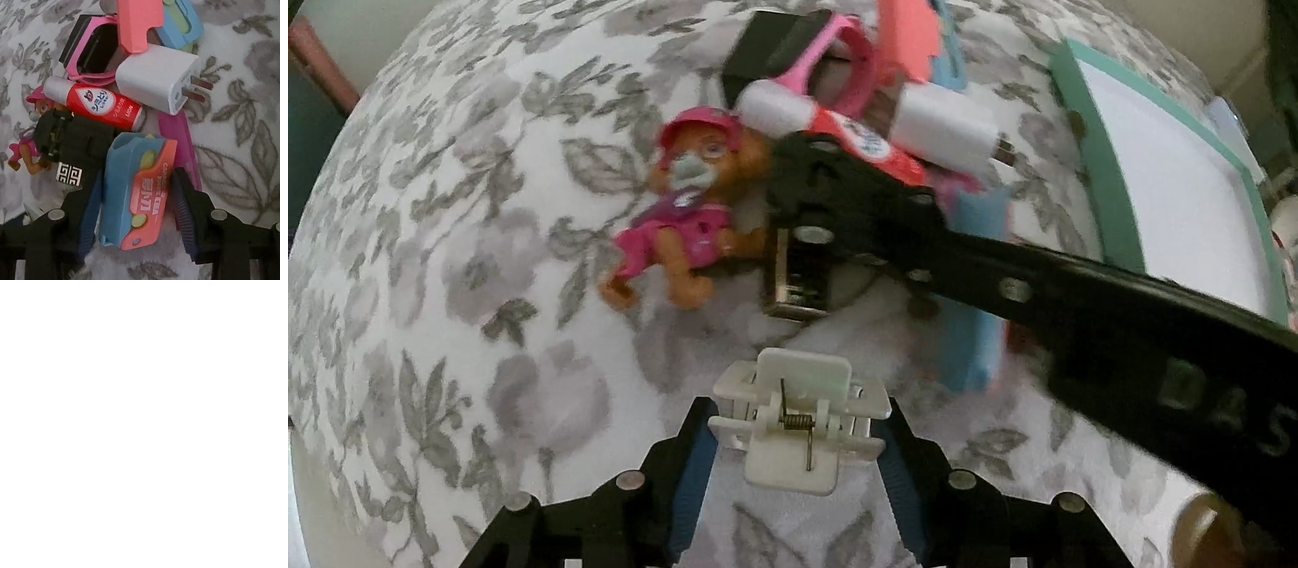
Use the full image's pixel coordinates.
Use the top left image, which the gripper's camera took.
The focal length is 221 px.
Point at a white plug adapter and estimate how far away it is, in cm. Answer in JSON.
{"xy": [160, 82], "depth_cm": 13.4}
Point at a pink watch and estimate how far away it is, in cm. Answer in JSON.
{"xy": [95, 58], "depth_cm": 18.1}
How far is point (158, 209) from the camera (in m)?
0.12
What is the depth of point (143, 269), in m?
0.13
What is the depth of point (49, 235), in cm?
6.6
